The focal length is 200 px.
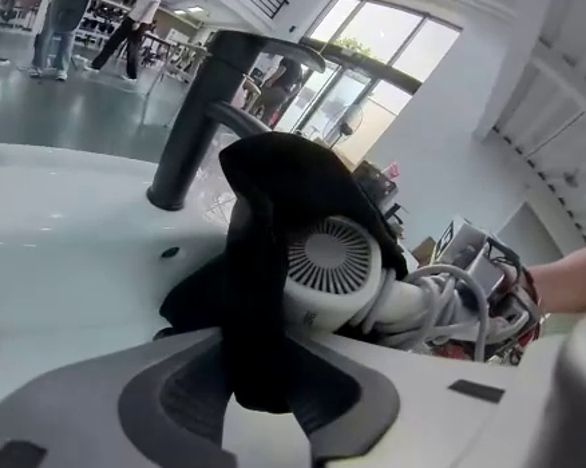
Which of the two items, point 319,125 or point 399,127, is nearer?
point 399,127

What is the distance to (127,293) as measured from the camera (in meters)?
0.160

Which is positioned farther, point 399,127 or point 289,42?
point 399,127

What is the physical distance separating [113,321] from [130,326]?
0.024 m

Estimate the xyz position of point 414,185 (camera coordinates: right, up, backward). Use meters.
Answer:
(1.898, 0.731, -2.967)

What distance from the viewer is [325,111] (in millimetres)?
3930

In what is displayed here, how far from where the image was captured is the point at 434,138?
2.766 m

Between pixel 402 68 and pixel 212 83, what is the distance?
4680mm

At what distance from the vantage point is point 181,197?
7.25 inches

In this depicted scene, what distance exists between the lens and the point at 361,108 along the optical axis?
3559 millimetres

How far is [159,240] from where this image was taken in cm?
16.2

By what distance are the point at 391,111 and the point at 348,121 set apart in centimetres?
82.7

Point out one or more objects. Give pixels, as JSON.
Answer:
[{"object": "hair dryer", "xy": [333, 262]}, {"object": "black bag", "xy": [257, 217]}]

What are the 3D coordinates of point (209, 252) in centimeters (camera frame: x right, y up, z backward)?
(-9.7, -2.2, -22.2)

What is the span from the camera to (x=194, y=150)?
15.7 centimetres

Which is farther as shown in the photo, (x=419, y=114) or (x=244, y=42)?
(x=419, y=114)

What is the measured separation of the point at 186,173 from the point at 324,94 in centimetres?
487.2

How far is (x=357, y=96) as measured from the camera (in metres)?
3.569
